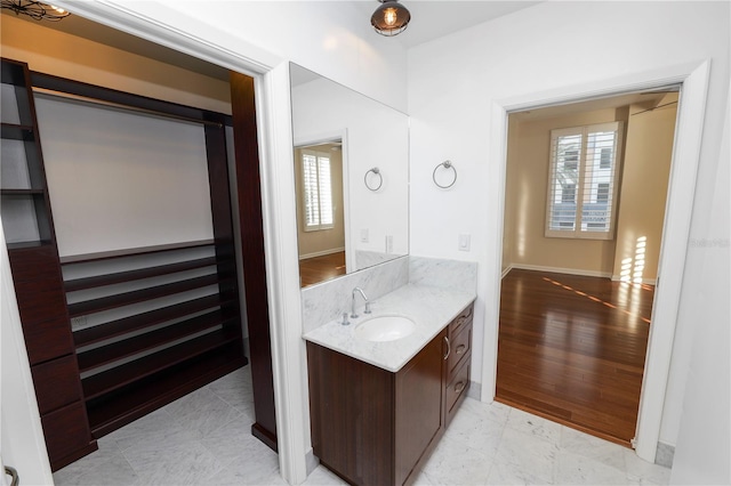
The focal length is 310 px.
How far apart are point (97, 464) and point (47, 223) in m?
1.44

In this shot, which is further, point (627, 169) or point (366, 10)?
point (627, 169)

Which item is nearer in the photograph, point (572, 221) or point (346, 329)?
point (346, 329)

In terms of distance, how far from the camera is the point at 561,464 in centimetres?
178

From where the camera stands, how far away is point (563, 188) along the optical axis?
5473 millimetres

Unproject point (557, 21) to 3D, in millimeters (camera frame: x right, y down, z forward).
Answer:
(1117, -1290, 1795)

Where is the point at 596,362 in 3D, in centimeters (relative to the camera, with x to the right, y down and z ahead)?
(207, 107, 277)

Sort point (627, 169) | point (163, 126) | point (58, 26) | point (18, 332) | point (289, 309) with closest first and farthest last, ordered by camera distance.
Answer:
point (18, 332) → point (289, 309) → point (58, 26) → point (163, 126) → point (627, 169)

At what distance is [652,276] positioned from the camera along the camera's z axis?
487 cm

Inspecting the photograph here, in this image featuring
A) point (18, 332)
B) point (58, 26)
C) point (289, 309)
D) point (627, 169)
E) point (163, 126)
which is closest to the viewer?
point (18, 332)

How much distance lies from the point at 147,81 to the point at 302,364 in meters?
2.50

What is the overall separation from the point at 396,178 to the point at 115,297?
2.30 m

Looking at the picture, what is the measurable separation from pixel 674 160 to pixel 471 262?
1188 millimetres

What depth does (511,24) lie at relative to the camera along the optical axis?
75.9 inches

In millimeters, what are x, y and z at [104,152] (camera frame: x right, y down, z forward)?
(-1931, -672, 2287)

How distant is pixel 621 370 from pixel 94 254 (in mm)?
4269

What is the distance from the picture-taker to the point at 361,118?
2072 millimetres

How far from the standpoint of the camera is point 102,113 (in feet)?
7.42

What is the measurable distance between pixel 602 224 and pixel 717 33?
455cm

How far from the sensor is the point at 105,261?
2.34 metres

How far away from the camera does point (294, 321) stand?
1596mm

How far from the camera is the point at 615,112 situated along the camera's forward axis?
4.91 m

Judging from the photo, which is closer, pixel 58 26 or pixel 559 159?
pixel 58 26
